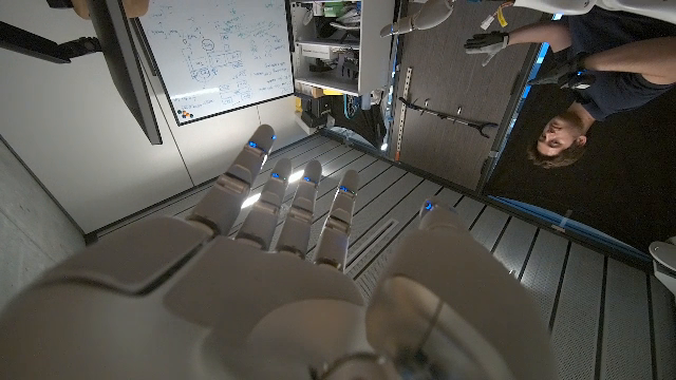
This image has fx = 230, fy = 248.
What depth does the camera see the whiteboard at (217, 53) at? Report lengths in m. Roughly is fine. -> The z-distance from the camera to the whiteboard at (217, 53) is 1.9 meters.
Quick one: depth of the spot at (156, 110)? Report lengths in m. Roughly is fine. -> Relative to the camera, the spot at (156, 110) sits at a depth of 2.0 meters.
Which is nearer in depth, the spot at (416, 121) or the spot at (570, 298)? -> Of the spot at (570, 298) and the spot at (416, 121), the one nearer the lens is the spot at (570, 298).
